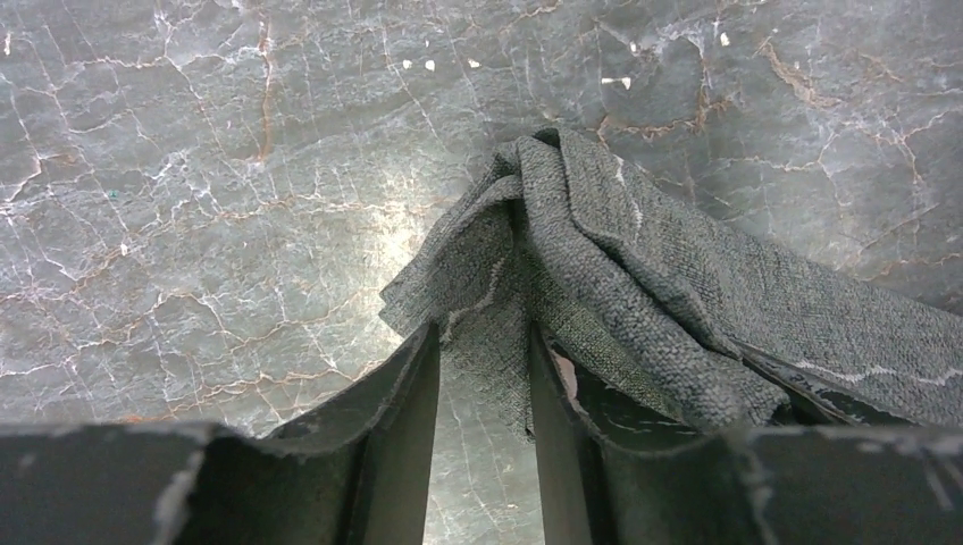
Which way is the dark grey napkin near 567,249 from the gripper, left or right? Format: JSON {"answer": "right"}
